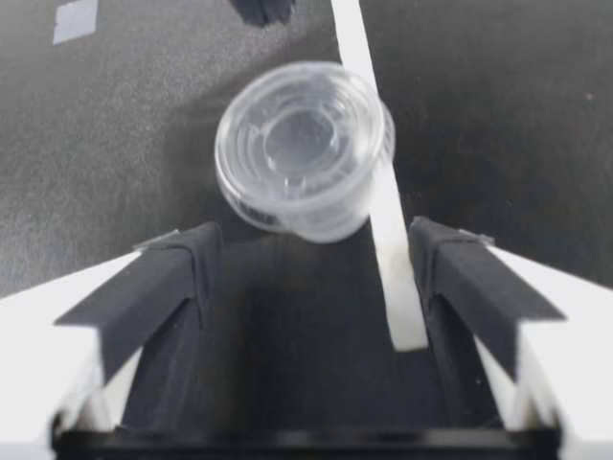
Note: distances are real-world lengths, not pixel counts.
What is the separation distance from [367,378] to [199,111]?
0.357 ft

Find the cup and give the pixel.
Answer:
(302, 149)

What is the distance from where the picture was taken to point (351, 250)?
17.0 centimetres

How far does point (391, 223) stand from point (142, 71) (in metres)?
0.116

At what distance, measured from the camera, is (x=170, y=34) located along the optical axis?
9.10 inches

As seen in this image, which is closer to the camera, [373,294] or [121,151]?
[373,294]

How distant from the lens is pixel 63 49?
24.4cm

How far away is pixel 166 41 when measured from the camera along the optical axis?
23.0 cm

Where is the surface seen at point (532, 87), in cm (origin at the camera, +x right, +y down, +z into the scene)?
(6.7, -4.4, 17.9)

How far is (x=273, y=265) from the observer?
0.175 meters

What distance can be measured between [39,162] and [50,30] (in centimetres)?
7.0

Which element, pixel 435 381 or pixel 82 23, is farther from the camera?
pixel 82 23

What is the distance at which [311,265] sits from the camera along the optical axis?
171 mm

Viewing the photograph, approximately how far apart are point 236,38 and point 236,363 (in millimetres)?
121

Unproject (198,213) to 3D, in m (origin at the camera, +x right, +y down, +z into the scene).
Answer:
(-0.032, -0.008, 0.188)

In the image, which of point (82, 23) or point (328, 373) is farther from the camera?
point (82, 23)

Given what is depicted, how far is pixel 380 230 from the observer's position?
0.559 ft

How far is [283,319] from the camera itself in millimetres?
166
